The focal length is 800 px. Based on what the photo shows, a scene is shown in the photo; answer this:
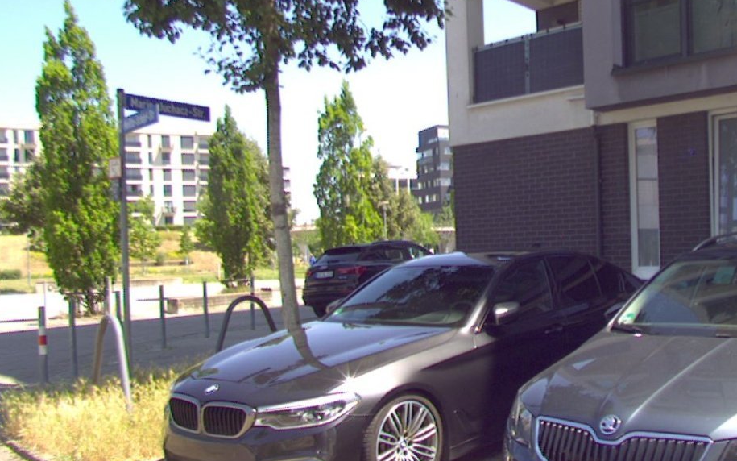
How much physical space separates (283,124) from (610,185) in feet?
17.1

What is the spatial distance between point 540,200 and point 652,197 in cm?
187

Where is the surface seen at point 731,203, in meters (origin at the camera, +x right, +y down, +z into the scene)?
(4.86, -0.36, 10.19)

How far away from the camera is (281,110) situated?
8.36 metres

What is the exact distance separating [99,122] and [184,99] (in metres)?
13.9

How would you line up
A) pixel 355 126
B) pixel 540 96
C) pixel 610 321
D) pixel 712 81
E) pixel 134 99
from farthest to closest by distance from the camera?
pixel 355 126, pixel 540 96, pixel 712 81, pixel 134 99, pixel 610 321

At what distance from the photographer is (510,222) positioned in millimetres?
12778

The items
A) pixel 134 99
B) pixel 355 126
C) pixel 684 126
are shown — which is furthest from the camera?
pixel 355 126

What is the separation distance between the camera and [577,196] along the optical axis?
1178cm

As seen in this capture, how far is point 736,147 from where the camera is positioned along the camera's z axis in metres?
10.2

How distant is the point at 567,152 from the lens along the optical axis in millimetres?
11905

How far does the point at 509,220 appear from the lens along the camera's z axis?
12.7 meters

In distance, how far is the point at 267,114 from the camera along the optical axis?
829 centimetres

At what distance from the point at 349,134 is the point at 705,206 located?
1865cm

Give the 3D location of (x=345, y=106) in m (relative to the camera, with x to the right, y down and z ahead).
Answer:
(-0.67, -4.12, 28.41)

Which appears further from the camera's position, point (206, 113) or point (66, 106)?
point (66, 106)

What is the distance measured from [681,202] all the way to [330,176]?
18226 millimetres

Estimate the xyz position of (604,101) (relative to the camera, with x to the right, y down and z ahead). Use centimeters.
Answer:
(327, -174, 1081)

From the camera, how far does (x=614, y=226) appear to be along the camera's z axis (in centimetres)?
1129

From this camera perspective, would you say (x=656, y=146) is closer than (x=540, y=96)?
Yes

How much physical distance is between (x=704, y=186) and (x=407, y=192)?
142 ft

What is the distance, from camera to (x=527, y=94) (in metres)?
12.6

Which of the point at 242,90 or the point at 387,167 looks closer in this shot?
the point at 242,90
